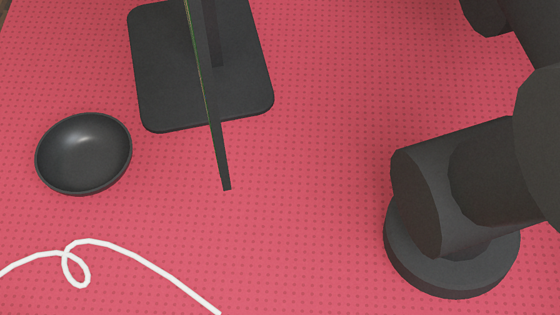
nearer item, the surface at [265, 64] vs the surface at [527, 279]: the surface at [527, 279]
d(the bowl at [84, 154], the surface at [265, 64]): 0.256 meters
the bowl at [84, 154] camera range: 0.819 meters
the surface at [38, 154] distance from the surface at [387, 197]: 0.408 meters
